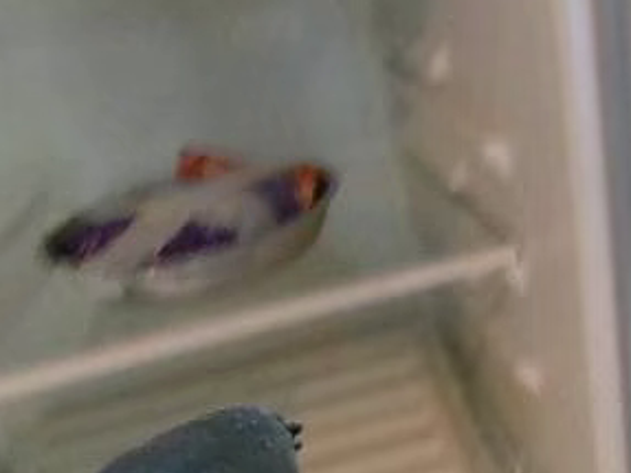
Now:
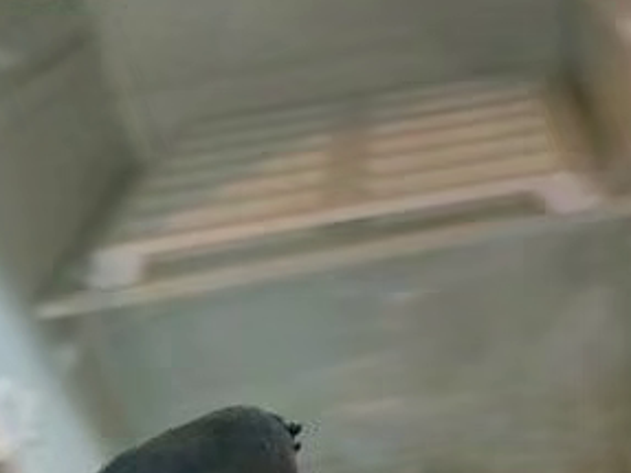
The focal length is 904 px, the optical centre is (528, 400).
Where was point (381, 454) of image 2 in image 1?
out of view
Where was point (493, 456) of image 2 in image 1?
out of view
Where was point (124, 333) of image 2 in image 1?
out of view
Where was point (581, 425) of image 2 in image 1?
out of view
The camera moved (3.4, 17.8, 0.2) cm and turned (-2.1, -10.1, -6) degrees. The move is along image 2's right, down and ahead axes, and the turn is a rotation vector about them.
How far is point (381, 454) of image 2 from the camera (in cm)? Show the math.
Match in image 1: out of view, so can't triangulate
Depth: about 64.7 cm
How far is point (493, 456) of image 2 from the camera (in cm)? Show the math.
Match in image 1: out of view, so can't triangulate
Depth: about 66.3 cm
